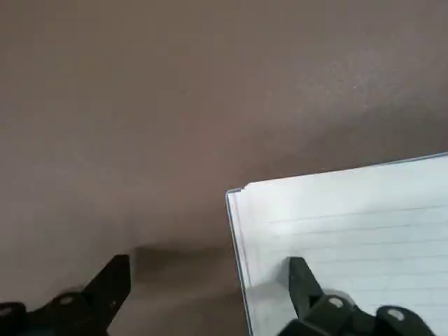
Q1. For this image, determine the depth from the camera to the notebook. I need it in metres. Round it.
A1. 0.14 m.

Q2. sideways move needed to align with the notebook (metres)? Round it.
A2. Right by 0.08 m.

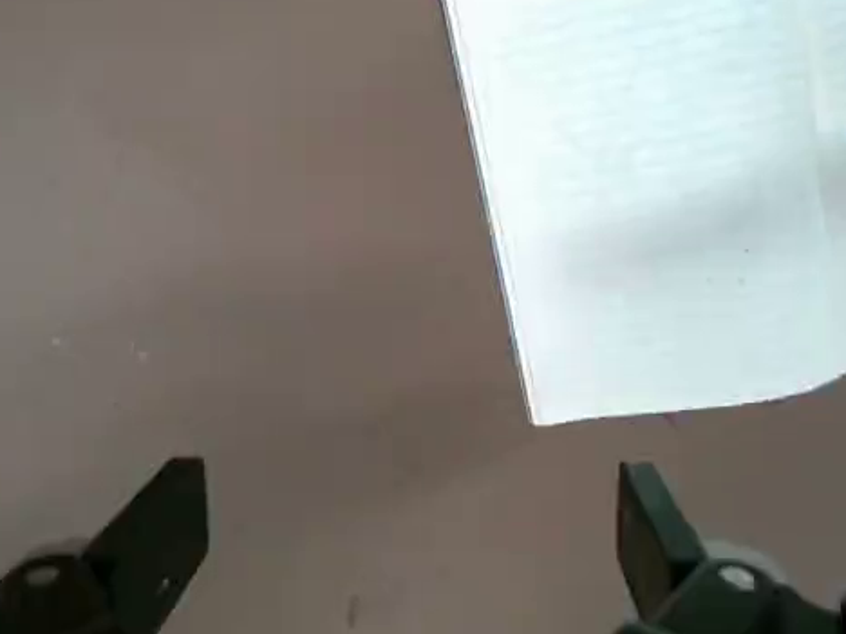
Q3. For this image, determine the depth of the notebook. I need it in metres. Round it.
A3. 0.30 m.

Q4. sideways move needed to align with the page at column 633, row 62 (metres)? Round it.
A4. Right by 0.08 m.

